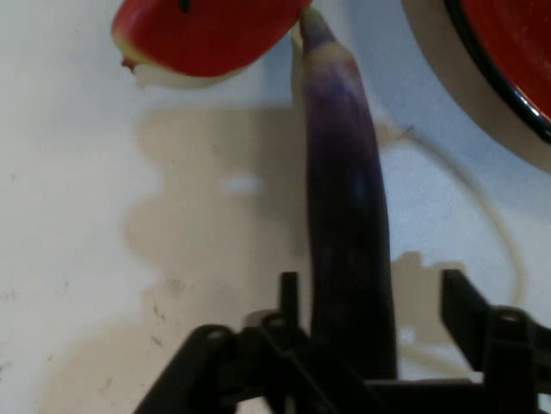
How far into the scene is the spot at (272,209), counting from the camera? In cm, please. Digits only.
23
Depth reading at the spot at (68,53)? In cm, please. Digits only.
23
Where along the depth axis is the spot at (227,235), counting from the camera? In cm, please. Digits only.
23
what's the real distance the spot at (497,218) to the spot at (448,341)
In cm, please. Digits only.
6
